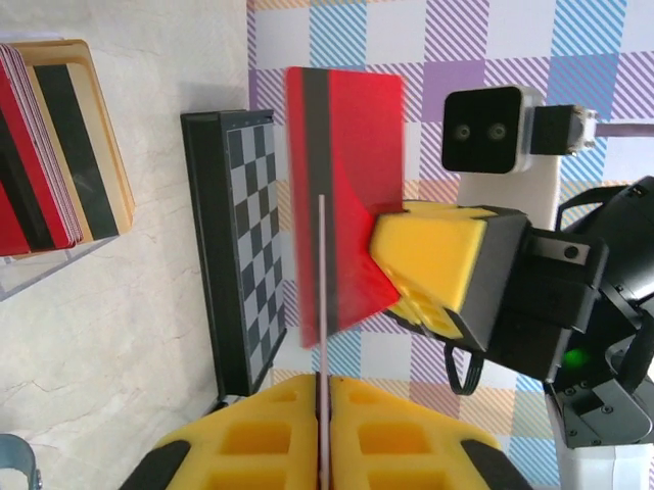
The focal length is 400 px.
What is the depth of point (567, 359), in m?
0.250
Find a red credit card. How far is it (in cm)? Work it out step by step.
Location: (343, 114)
Edge pixels: (344, 71), (348, 327)
Apparent size = sqrt((348 - 344)^2 + (327 - 71)^2) = 256 px
Physical size: about 8.2 cm
Depth = focal length * physical size / apparent size = 400 * 8.2 / 256 = 12.8 cm
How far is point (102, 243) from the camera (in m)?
0.300
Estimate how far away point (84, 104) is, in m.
0.187
